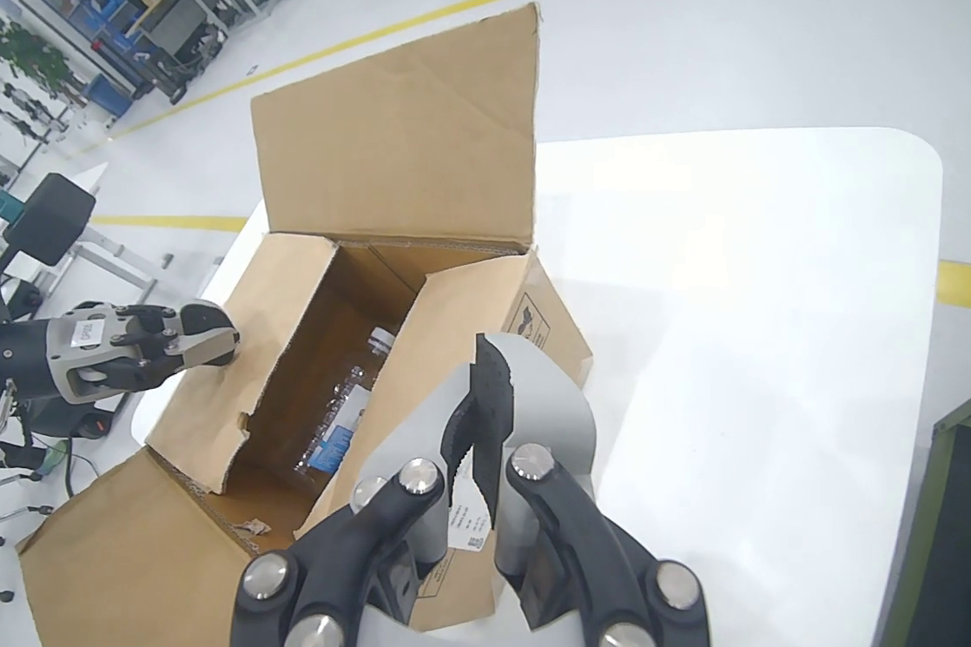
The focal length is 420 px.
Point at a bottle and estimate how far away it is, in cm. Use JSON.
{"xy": [320, 459], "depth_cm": 40.8}
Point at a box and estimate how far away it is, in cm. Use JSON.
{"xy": [398, 163], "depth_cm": 28.4}
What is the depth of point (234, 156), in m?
2.719
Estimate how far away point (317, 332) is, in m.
0.463
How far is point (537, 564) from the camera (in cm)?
8.5
